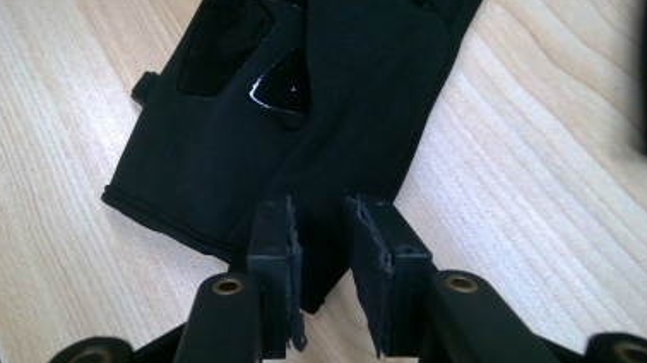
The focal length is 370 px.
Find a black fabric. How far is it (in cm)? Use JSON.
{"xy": [223, 151], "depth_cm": 12.1}
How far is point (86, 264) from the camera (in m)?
0.131
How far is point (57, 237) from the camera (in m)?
0.134
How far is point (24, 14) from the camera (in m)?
0.153
